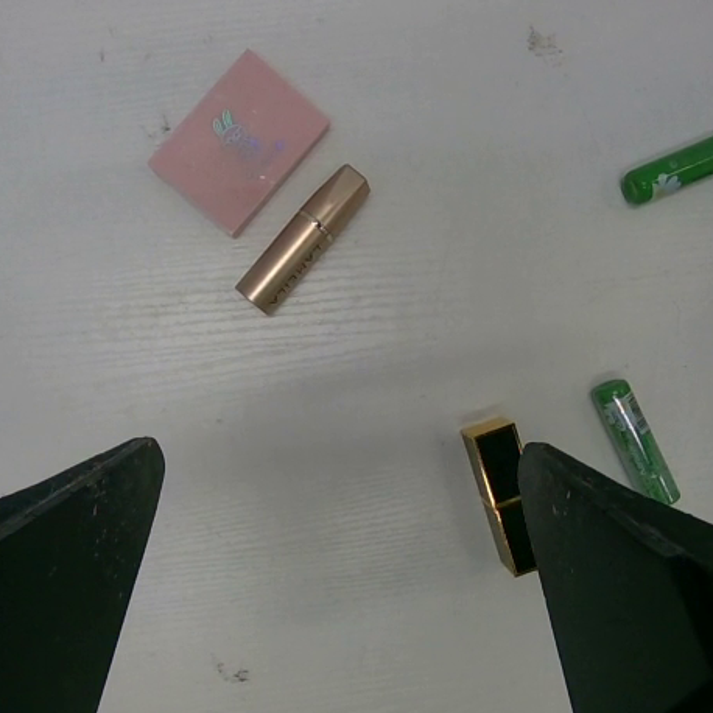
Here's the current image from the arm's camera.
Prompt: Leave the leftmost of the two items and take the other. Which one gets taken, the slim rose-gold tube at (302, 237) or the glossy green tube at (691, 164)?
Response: the glossy green tube

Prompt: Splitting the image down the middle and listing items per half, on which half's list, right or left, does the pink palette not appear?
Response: right

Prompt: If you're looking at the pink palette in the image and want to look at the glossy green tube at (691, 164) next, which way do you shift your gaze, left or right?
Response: right

